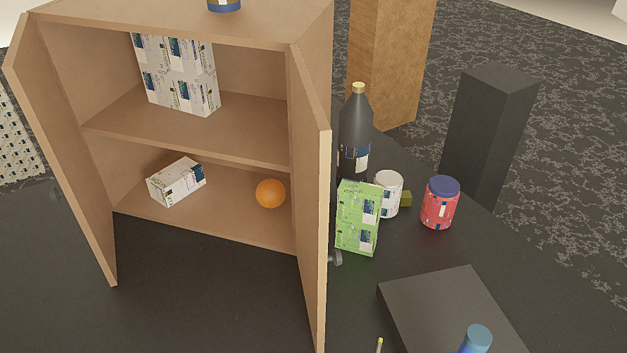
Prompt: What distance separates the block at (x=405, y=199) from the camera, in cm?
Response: 111.1

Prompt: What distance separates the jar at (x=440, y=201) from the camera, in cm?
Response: 99.7

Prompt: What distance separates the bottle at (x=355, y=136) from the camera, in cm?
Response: 104.6

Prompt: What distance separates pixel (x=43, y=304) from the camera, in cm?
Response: 89.0

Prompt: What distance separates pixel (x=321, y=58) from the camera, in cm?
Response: 84.7

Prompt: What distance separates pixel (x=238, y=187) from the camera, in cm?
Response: 116.3

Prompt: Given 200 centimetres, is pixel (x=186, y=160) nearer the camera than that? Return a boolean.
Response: true

